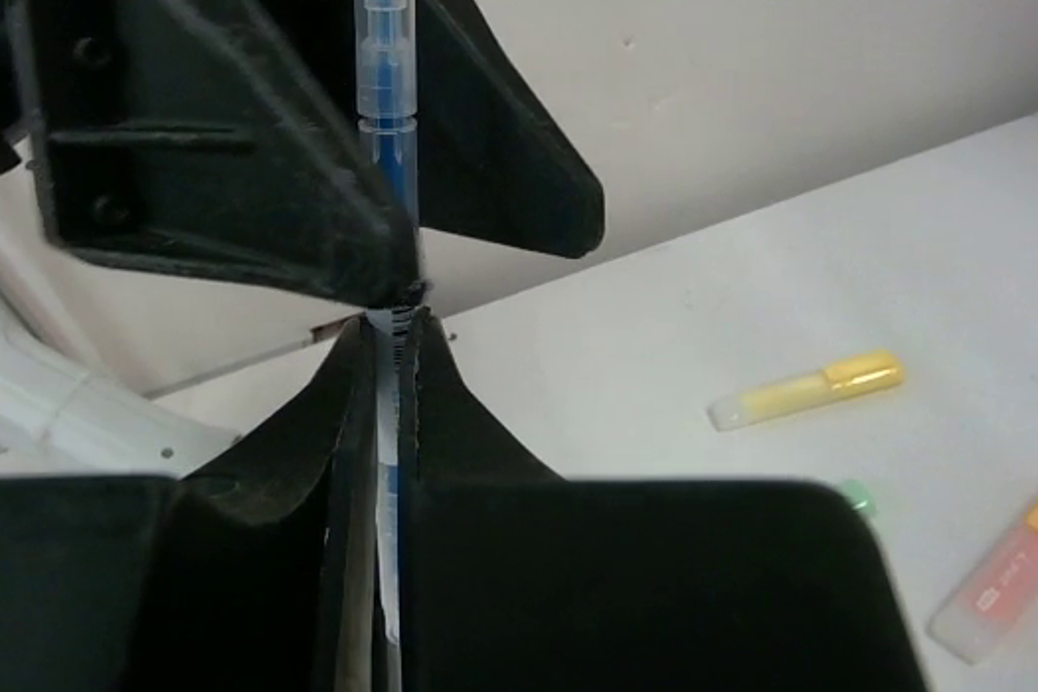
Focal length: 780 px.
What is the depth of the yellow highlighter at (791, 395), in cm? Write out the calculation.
True size ≈ 12.2 cm
Endpoints: (710, 419), (902, 364)
Size in pixels = √((902 - 710)² + (419 - 364)²) = 200 px
Distance from the camera = focal length · true size / size in pixels = 780 · 12.2 / 200 = 47.6 cm
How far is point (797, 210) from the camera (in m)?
0.656
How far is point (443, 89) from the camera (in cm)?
15.8
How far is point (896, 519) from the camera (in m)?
0.423
